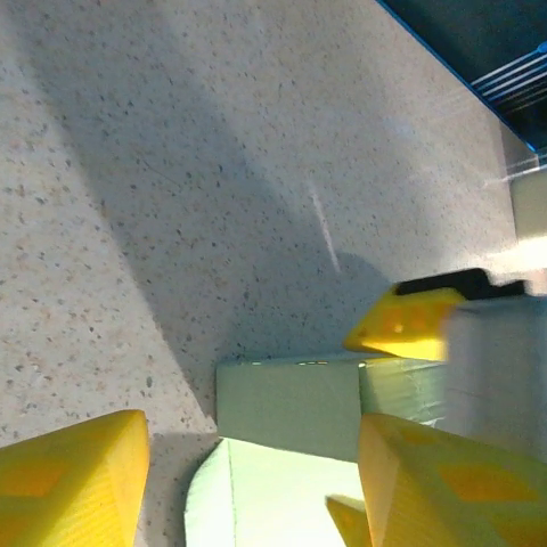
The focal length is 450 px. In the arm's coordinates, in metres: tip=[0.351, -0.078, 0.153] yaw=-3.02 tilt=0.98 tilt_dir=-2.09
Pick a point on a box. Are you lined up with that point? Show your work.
Box: pixel (286, 411)
Where the gripper would land if it went straight down: (41, 408)
Offset right in the picture ≈ 0.096 m
Offset up in the picture ≈ -0.002 m
Picture right, in the arm's axes = (cos(yaw), sin(yaw)) = (cos(-3.02), sin(-3.02)) = (-0.993, -0.121)
Picture up, in the arm's axes = (-sin(yaw), cos(yaw)) = (0.121, -0.993)
Move = offset right · picture right + offset up · picture up = 0.096 · (-0.993, -0.121) + (-0.002) · (0.121, -0.993) = (-0.096, -0.010) m
New position = tip + move = (0.351, -0.078) + (-0.096, -0.010) = (0.255, -0.088) m
Distance to move = √((-0.096)² + (-0.010)²) = 0.097 m
Lined up (within 0.02 m)? 0.097 ≥ 0.02, so no
